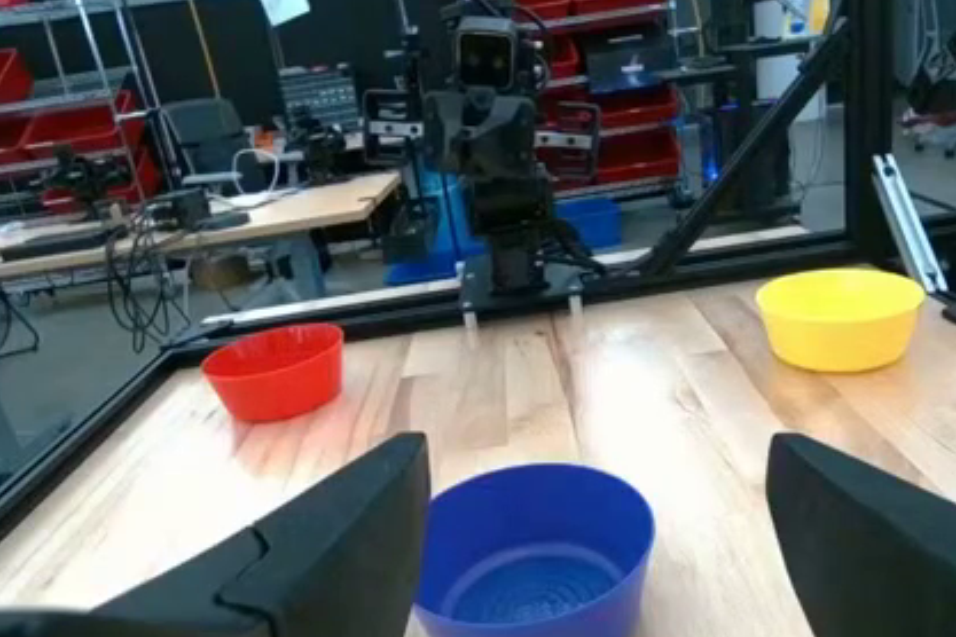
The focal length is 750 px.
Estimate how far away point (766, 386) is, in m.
0.539
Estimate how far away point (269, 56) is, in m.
3.812
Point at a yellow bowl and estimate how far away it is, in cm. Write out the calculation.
Pixel: (842, 335)
Opposite edges: (764, 319), (915, 319)
Apparent size = 915 - 764 = 151 px
Actual size ≈ 10.3 cm
Depth = focal length · actual size / apparent size = 750 · 10.3 / 151 = 51.2 cm
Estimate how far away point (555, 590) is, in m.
0.361
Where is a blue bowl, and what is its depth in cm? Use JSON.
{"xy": [537, 546], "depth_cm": 38.8}
